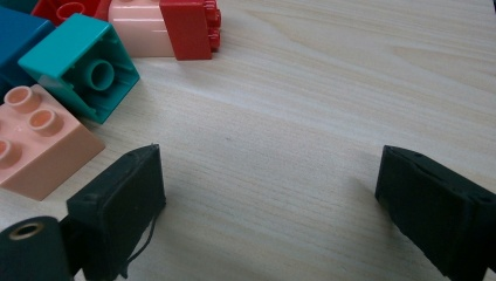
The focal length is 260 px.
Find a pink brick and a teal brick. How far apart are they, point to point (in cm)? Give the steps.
Pink brick: pixel (35, 143), depth ≈ 9.1 cm
Teal brick: pixel (82, 64), depth ≈ 10.1 cm
Offset in the image plane ≈ 3.3 cm
Depth offset = 10.1 − 9.1 = 1.0 cm
Distance = √(offset in the image plane² + depth offset²) = √(3.3² + 1.0²) = 3.4 cm
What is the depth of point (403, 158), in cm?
7.6
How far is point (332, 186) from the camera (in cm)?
10.3
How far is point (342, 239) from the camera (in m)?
0.09
